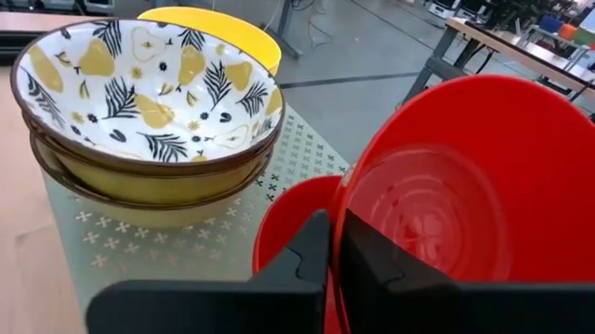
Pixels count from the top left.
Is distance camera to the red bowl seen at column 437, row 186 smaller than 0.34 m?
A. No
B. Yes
B
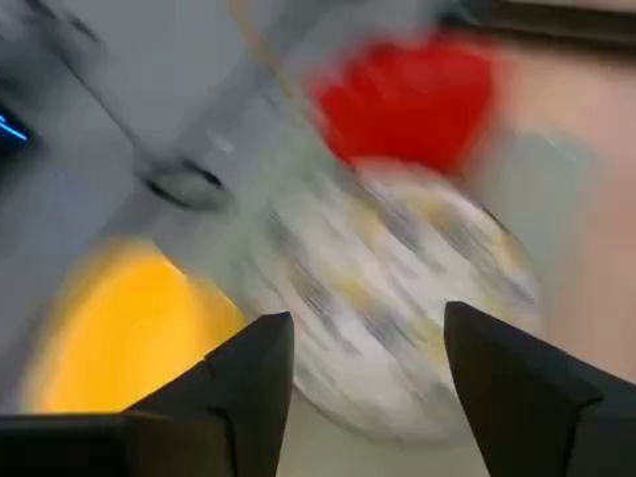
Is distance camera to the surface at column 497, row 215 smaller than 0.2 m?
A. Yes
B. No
B
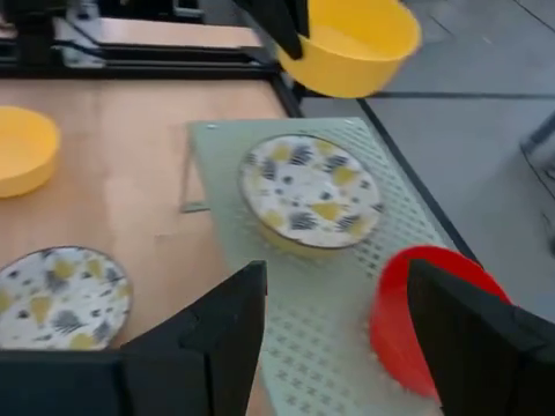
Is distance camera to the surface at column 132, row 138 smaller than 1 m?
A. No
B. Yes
B
